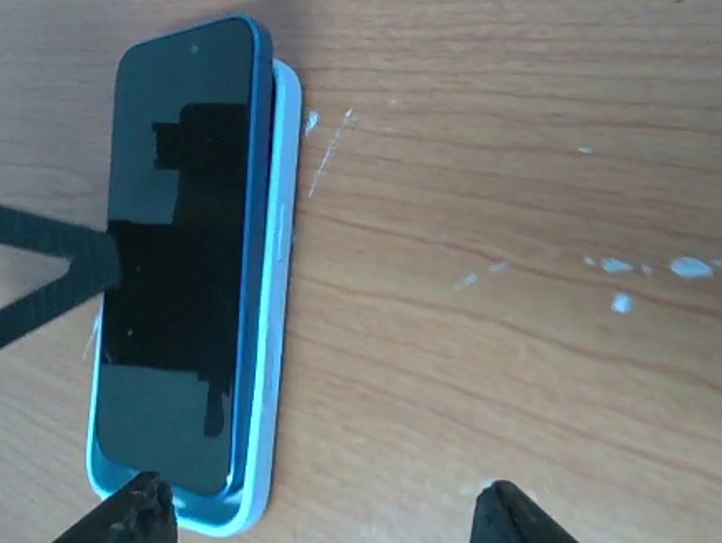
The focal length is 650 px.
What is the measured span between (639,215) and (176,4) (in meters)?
0.183

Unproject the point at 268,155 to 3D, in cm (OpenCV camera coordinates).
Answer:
(-2.8, -3.5, 19.3)

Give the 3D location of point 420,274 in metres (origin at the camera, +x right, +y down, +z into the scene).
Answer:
(0.016, 0.001, 0.182)

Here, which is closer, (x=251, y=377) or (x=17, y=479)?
(x=251, y=377)

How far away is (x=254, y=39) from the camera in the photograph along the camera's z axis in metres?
0.190

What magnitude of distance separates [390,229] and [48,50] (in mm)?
197

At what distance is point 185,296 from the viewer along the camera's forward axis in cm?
20.1

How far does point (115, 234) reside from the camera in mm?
223

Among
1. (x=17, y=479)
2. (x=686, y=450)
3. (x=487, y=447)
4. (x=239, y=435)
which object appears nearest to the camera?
(x=686, y=450)

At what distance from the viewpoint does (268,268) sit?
193mm

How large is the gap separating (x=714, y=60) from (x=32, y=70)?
27.1 centimetres

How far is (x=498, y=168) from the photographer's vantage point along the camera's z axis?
0.571 ft

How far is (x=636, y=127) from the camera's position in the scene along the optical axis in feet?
0.520

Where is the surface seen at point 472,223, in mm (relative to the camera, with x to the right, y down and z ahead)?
(29, -13, 176)

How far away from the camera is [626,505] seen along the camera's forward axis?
150mm

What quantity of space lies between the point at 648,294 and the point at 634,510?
0.049 m

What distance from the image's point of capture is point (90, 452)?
0.224m

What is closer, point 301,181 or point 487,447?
point 487,447

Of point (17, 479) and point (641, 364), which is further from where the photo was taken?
point (17, 479)

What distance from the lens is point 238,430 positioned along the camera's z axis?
0.189 meters

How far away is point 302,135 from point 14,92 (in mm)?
172

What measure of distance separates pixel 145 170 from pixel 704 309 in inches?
6.64

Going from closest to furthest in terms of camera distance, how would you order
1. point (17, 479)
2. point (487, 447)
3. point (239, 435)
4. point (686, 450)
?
point (686, 450) → point (487, 447) → point (239, 435) → point (17, 479)
